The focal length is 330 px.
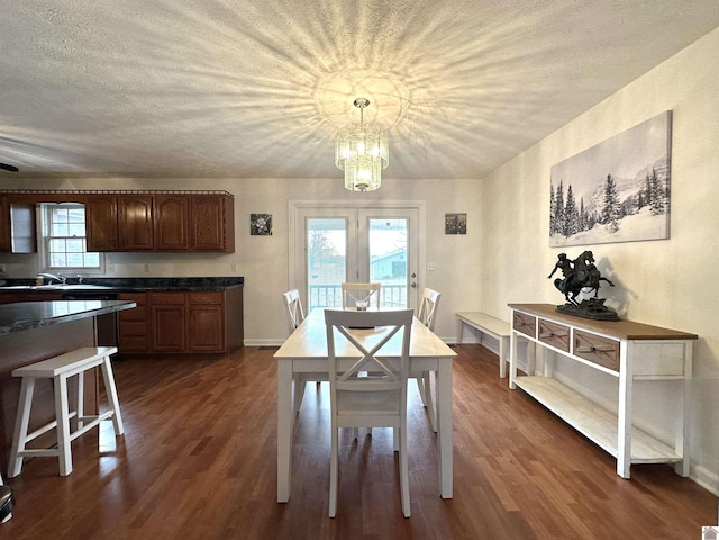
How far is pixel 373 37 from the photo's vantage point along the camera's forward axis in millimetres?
1696

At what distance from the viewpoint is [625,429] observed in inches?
68.7

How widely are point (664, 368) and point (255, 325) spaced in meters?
4.20

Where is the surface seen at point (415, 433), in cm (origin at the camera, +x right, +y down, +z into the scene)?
(38, 113, 225)

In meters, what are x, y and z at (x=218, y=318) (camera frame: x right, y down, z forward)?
(-1.73, 0.60, 4.00)

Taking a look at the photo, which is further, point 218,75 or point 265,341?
point 265,341

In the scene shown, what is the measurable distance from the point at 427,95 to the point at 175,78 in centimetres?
165

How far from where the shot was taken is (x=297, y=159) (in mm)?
3664

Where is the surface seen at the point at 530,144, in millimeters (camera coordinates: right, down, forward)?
(1712, -1252, 3258)

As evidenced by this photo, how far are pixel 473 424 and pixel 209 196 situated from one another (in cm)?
389

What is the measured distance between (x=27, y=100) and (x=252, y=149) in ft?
5.37

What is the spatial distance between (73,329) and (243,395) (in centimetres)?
133

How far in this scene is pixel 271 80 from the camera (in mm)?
2088

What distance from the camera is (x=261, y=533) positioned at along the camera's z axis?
1.42 meters

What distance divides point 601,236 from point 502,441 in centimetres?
162

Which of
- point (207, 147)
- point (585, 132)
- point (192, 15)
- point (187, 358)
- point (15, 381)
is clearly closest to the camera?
point (192, 15)

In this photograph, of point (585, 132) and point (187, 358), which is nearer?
point (585, 132)

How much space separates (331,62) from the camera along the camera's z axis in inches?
74.7

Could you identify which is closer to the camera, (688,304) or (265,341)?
(688,304)

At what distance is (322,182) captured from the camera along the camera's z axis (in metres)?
4.49

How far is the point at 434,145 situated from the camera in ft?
10.7

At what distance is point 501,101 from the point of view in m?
2.36

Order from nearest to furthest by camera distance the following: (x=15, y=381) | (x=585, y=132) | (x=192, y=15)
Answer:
(x=192, y=15) → (x=15, y=381) → (x=585, y=132)
